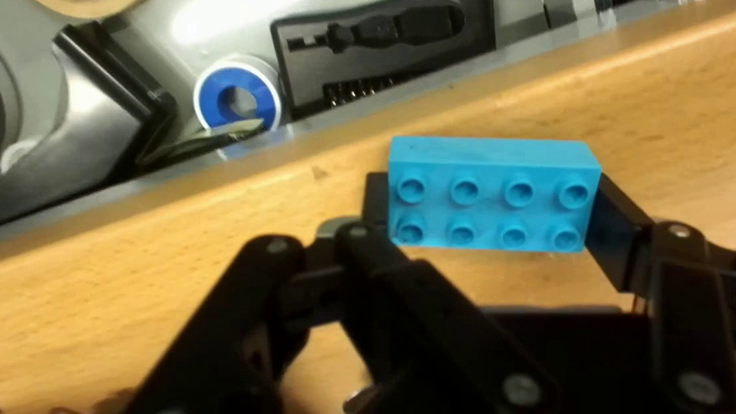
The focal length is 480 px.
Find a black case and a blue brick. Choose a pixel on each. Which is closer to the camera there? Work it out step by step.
Black case: at (386, 59), depth ≈ 28.0 cm
Blue brick: at (493, 202), depth ≈ 15.3 cm
Compare the depths: 15.3 < 28.0
Closer: blue brick
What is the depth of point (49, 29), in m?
0.29
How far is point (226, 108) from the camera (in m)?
0.30
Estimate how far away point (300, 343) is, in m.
0.12
